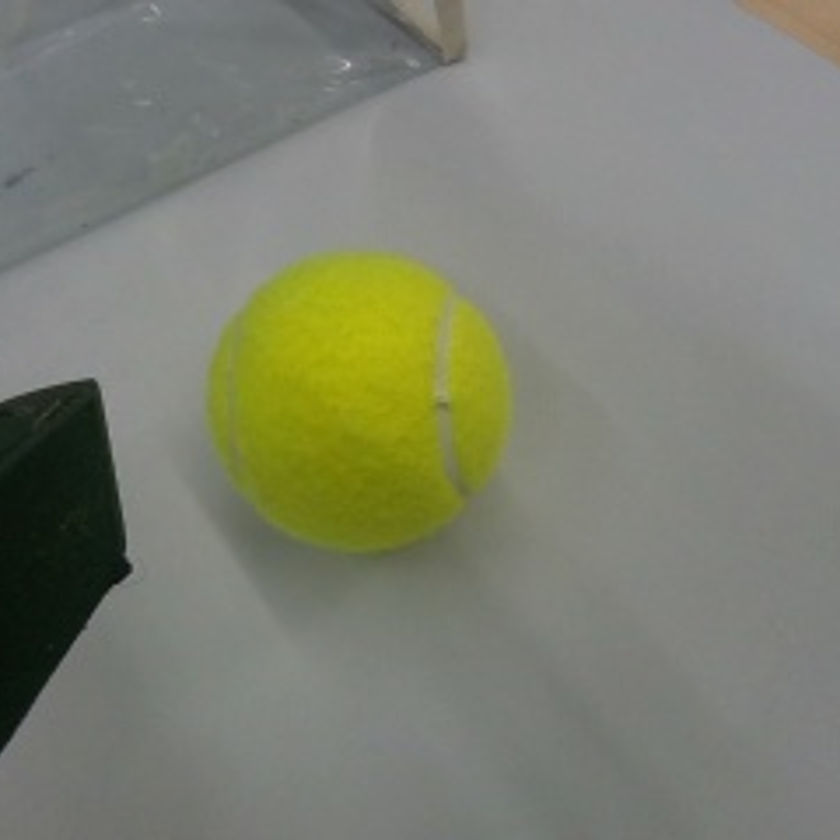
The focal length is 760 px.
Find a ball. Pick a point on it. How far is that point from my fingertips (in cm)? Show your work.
Where the fingertips would meet: pixel (496, 464), depth ≈ 11.2 cm
Ball: pixel (362, 397), depth ≈ 14.3 cm
Forward = object depth - fingertip depth = 14.3 - 11.2 = 3.1 cm
Right of the fingertips ≈ -2.3 cm
Down from the fingertips ≈ -1.1 cm
Total distance = √(forward² + right² + down²) = √(3.1² + (-2.3)² + (-1.1)²) = 4.0 cm
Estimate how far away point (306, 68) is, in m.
0.280
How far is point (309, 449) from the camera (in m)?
0.145
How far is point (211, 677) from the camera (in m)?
0.177
